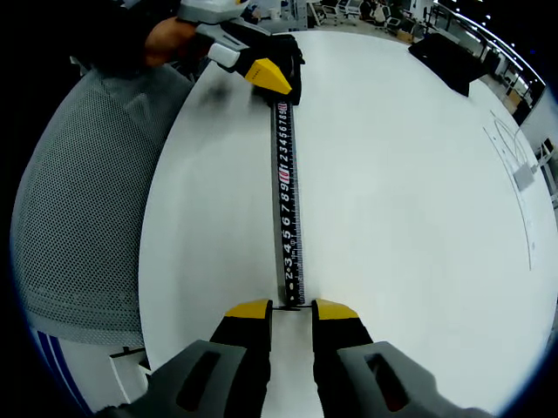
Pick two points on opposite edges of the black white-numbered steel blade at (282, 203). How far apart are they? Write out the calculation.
Real size ≈ 2.0 cm
Endpoints: (274, 204), (298, 202)
Size in the image = √((298 − 274)² + (204 − 202)²) = 24 px
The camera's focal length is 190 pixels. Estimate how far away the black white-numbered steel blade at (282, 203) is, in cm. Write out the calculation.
Distance = focal length × real size / size in the image = 190 × 2.0 / 24 = 15.8 cm
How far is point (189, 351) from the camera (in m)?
0.048
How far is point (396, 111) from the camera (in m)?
0.186
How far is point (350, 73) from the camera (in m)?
0.223
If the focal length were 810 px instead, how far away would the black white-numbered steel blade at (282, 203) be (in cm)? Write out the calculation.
Distance = focal length × real size / size in the image = 810 × 2.0 / 24 = 67.5 cm
